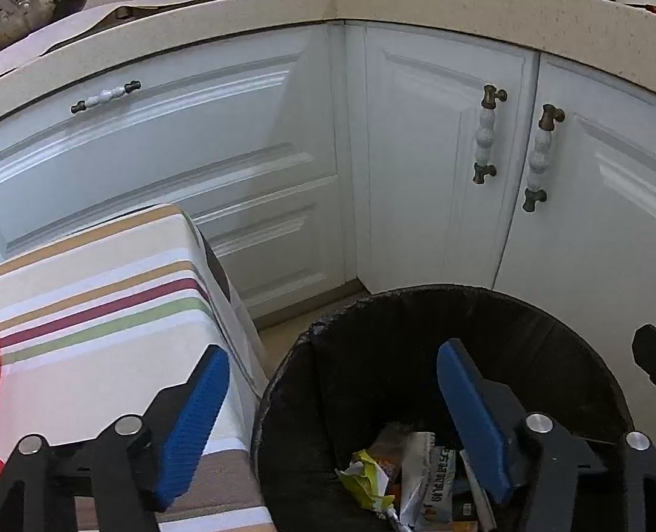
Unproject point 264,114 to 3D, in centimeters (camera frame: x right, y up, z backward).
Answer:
(-11.1, 26.4, -60.3)

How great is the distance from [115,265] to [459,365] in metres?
0.255

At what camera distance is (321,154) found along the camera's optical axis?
0.701 meters

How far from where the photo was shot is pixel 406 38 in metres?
0.436

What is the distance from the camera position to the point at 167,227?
0.288 meters

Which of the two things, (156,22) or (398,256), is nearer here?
(156,22)

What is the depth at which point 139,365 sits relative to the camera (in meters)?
0.182

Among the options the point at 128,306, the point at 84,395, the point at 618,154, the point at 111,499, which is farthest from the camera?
the point at 618,154

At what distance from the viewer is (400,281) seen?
73.2 cm

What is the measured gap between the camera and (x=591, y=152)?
269 mm

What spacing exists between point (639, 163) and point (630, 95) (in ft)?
0.194

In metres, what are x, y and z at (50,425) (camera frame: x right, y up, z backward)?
(-0.154, -0.090, -0.148)

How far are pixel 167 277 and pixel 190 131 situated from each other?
41.6 centimetres

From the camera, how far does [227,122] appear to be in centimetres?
58.1

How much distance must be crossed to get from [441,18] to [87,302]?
1.461 ft

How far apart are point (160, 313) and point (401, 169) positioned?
470 millimetres

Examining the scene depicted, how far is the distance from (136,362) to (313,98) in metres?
0.569

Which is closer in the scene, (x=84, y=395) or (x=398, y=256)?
(x=84, y=395)

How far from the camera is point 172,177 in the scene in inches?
23.42

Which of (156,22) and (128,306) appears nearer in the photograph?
(128,306)

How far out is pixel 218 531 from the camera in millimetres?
115

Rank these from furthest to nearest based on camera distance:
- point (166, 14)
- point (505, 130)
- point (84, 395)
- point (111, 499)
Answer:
point (166, 14) > point (505, 130) > point (84, 395) > point (111, 499)

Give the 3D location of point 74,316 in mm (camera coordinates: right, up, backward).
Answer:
(-177, -37, -213)
